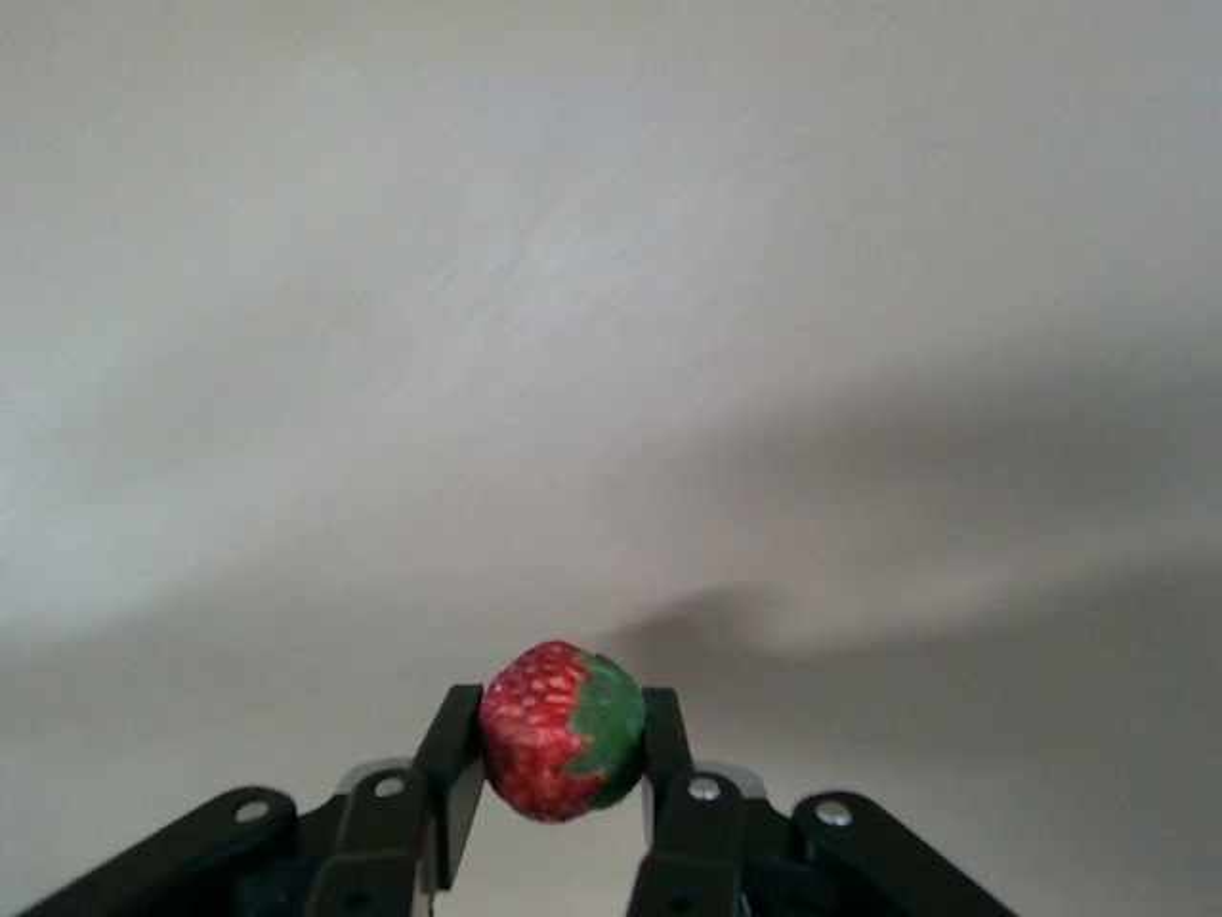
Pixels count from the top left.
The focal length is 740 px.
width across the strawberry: 0.030 metres
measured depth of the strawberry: 0.131 metres
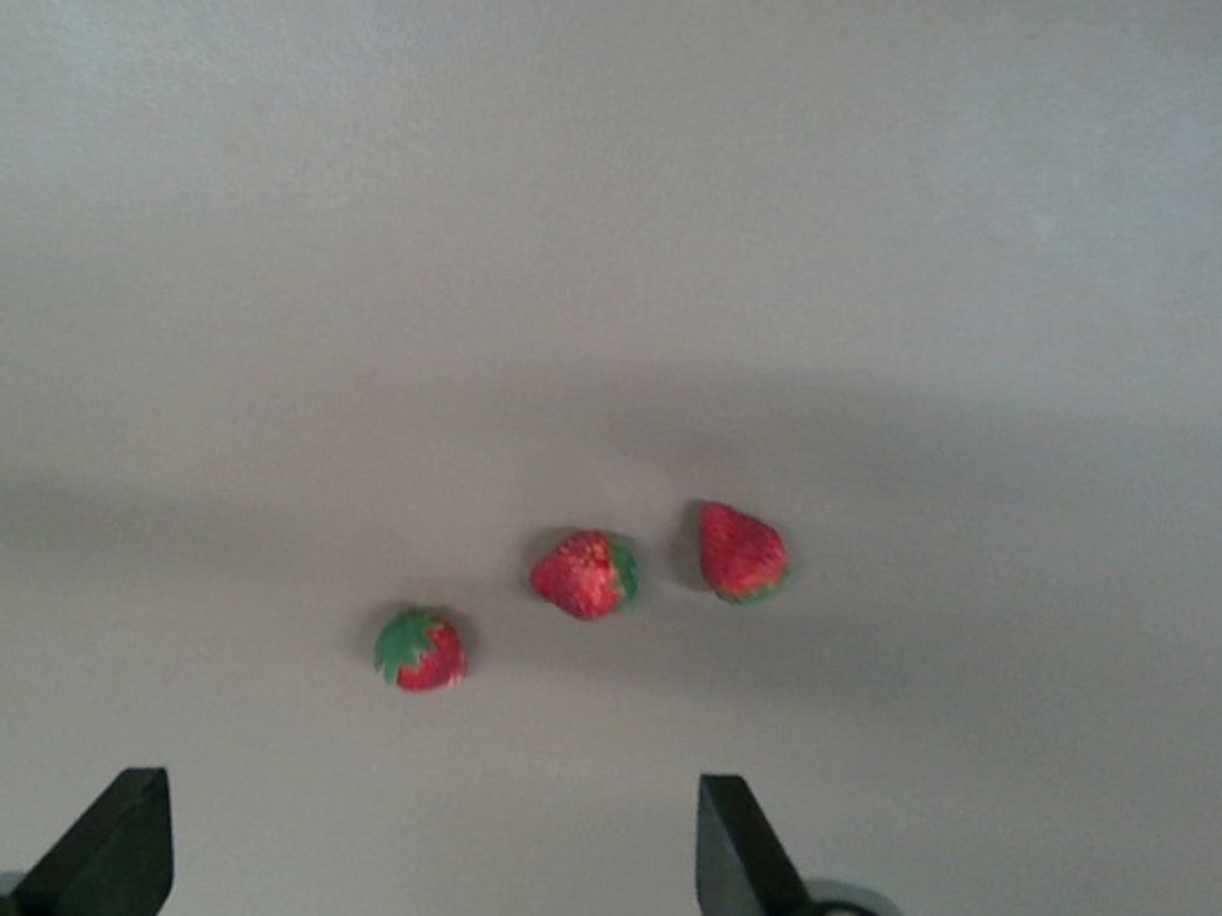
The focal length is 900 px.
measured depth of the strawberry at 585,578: 0.319 metres
